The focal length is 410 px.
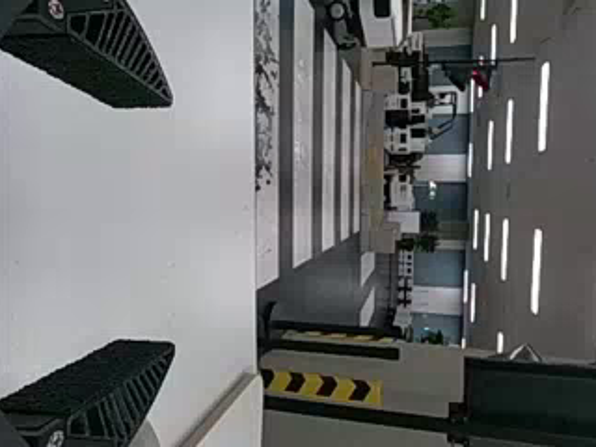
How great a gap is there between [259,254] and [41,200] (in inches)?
91.00

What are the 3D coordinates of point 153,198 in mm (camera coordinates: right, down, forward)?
(-139, -24, 400)

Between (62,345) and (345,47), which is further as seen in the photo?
(345,47)

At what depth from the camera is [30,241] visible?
279 mm

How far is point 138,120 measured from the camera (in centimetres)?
37.8

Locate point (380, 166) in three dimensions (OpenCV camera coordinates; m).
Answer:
(1.574, -1.076, 7.574)

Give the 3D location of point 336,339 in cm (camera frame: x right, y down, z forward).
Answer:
(27.5, 83.0, 287.5)

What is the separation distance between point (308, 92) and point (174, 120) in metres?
3.231

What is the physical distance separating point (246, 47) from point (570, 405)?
1.510 metres

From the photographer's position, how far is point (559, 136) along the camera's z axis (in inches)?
194.68

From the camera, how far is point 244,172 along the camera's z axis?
58.5 cm

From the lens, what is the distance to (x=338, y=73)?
4.607 m

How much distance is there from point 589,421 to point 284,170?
2.270m

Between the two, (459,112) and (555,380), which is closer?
(555,380)

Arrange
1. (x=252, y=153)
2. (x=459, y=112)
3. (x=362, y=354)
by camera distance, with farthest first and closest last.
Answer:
(x=459, y=112), (x=362, y=354), (x=252, y=153)

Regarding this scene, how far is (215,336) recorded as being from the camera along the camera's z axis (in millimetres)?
516

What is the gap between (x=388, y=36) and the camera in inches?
168.24

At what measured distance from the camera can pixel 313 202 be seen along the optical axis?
376.1 cm

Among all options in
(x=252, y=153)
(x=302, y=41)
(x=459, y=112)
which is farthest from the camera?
(x=459, y=112)

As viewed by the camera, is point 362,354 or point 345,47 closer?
point 362,354

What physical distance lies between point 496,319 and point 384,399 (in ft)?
23.586

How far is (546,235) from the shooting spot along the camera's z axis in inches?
210.26

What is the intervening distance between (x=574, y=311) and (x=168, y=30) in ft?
16.915
